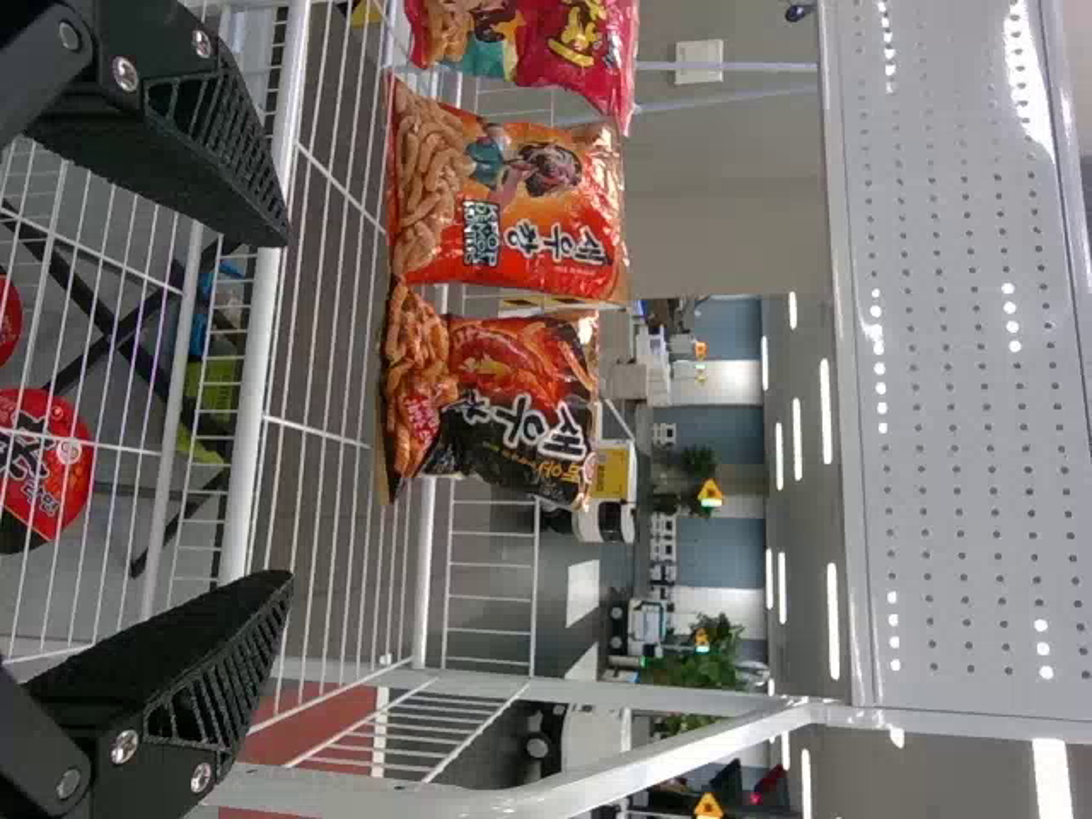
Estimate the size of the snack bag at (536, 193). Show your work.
Actual size ~ 19.8 cm
Endpoints: (387, 180), (620, 201)
Size in pixels = sqrt((620 - 387)**2 + (201 - 180)**2) = 234 px
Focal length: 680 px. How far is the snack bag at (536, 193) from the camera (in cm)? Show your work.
Depth = focal length * actual size / size in pixels = 680 * 19.8 / 234 = 57.5 cm
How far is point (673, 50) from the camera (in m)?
1.725
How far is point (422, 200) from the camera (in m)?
0.509
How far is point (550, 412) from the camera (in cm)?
50.9
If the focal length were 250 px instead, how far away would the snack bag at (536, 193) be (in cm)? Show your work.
Depth = focal length * actual size / size in pixels = 250 * 19.8 / 234 = 21.2 cm
